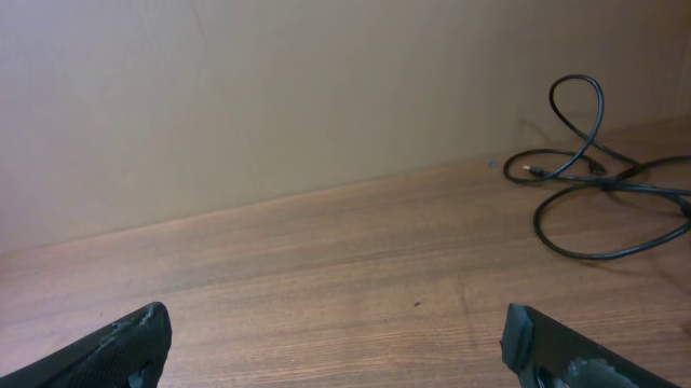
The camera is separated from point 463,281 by 35.5 cm.
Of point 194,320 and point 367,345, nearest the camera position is point 367,345.
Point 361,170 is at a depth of 63.2 cm.
